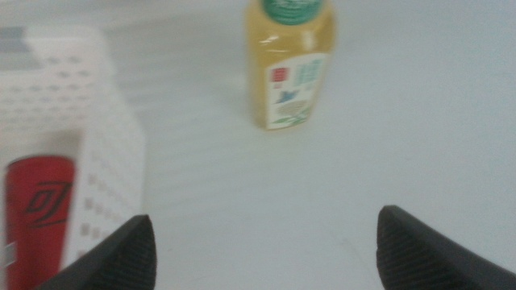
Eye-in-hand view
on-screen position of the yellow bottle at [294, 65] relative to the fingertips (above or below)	above
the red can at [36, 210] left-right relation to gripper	left
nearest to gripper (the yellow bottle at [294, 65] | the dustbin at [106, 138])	the yellow bottle
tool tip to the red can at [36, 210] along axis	5.5 inches
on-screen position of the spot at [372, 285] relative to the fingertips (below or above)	below
